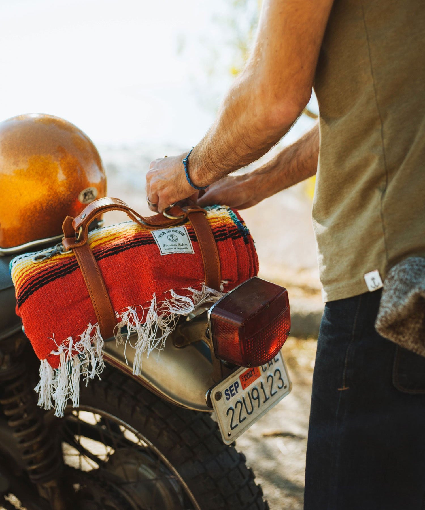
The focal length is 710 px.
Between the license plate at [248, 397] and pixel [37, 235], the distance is 0.53 metres.
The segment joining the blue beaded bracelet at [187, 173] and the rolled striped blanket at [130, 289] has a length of 0.24 metres.
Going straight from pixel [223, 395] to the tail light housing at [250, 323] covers 0.18 metres.
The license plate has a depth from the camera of 1.31 metres.
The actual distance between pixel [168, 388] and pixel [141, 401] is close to 0.11 metres.
